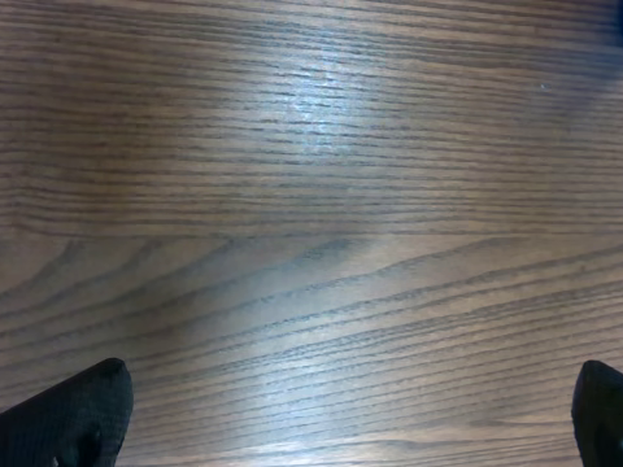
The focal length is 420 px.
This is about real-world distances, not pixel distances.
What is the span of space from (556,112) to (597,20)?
0.145 ft

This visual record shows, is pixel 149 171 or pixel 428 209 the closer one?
pixel 149 171

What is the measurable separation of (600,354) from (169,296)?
0.256 m

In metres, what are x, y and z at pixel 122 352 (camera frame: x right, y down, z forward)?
(-0.088, 0.056, 0.204)

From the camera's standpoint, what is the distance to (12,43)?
0.161 metres

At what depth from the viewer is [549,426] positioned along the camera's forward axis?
0.262 metres

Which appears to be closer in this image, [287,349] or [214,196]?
[214,196]

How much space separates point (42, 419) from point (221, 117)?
13.3 centimetres

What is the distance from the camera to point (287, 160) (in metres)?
0.186

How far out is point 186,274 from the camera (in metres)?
0.197

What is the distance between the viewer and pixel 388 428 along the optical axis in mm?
242

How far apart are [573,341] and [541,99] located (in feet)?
0.485

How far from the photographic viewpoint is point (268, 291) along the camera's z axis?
20.5 cm

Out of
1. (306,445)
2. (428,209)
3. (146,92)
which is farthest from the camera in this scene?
(306,445)

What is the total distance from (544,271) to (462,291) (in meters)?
0.049

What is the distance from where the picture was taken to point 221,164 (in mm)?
183

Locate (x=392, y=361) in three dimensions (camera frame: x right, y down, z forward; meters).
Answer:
(0.045, 0.070, 0.228)

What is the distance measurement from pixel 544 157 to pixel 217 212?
0.161 metres

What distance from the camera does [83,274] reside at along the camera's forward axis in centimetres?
19.0

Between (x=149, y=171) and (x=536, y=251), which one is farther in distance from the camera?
(x=536, y=251)

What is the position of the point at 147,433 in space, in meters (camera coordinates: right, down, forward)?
(-0.083, 0.102, 0.220)

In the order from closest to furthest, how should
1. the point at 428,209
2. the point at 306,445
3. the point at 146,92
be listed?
the point at 146,92, the point at 428,209, the point at 306,445

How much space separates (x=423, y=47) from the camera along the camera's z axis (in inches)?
7.03
